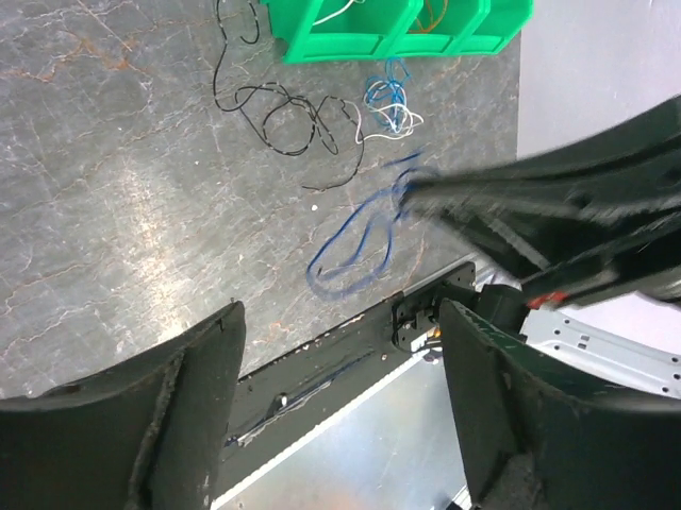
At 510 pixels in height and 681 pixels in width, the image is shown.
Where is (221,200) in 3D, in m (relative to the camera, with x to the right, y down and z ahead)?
(-0.113, -0.050, 0.375)

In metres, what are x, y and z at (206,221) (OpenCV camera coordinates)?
(-0.124, -0.031, 0.369)

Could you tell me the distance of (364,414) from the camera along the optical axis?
0.573 metres

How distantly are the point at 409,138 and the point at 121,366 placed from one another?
1.615ft

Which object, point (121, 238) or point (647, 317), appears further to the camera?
point (647, 317)

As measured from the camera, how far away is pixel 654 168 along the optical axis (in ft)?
0.529

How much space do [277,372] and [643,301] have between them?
0.625m

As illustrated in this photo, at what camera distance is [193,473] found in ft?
0.323

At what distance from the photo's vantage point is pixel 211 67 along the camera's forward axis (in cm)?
34.5

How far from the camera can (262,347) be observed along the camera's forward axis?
17.25 inches

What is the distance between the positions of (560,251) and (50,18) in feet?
1.115

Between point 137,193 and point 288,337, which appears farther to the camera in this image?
point 288,337

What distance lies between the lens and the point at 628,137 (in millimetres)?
174

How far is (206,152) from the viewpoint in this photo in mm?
357

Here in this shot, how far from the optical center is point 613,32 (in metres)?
0.620

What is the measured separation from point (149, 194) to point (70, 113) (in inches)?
2.99

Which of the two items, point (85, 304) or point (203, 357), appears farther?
point (85, 304)
